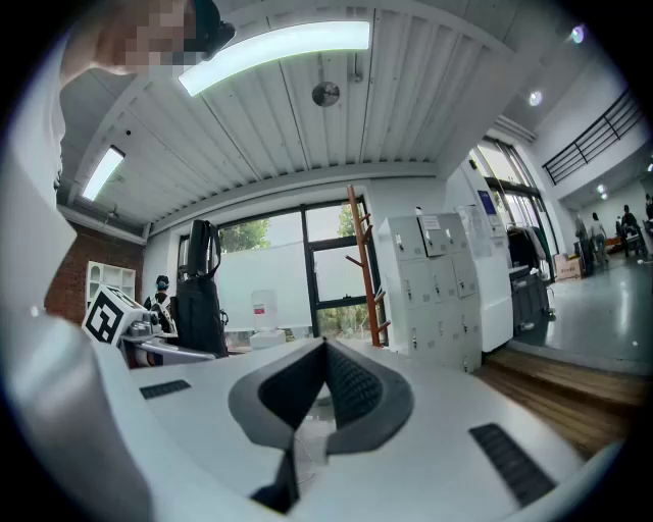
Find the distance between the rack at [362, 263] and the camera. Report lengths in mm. Estimated at 661 mm.
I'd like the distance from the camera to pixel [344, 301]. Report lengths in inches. I'd say 80.8 in.
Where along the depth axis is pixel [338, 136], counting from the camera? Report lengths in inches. Estimated at 61.6 in.
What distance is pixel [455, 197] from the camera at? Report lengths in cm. 199.3 cm or so.
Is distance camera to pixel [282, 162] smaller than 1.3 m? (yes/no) no
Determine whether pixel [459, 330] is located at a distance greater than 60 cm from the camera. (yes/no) yes
